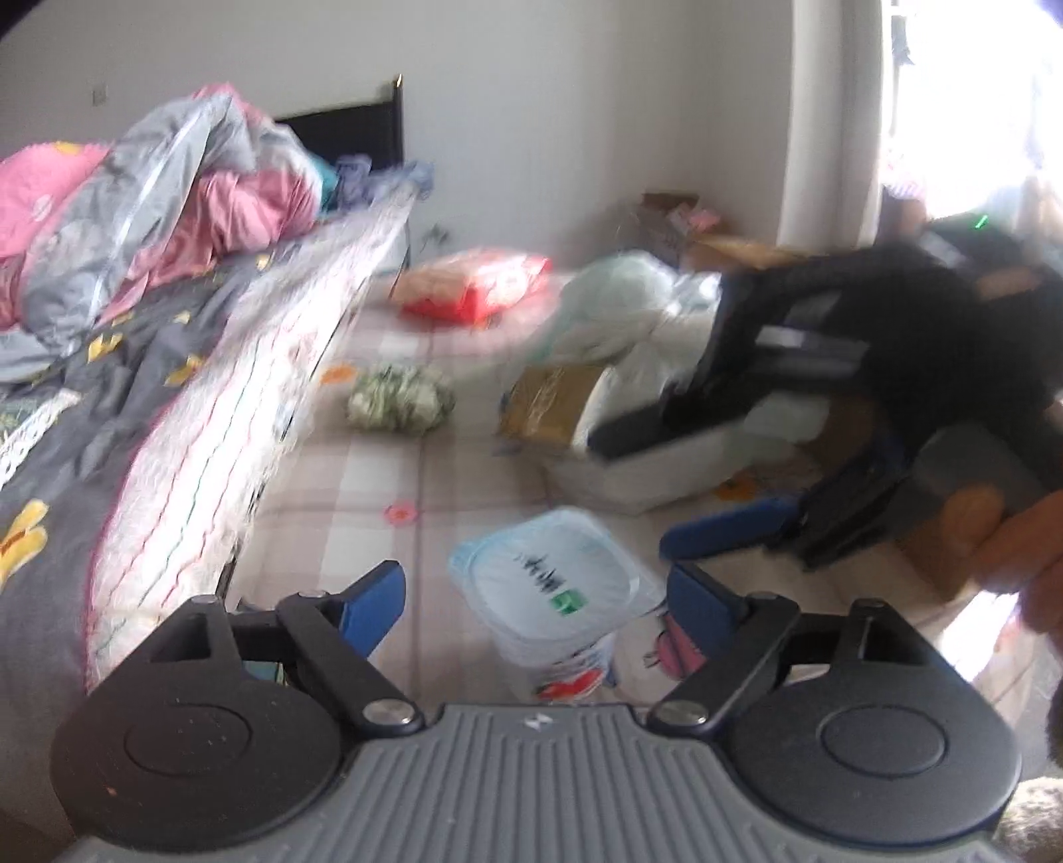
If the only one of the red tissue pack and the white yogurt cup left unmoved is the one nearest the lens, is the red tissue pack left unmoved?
No

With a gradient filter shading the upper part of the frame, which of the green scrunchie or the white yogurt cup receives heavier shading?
The green scrunchie

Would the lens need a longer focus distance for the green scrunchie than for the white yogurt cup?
Yes

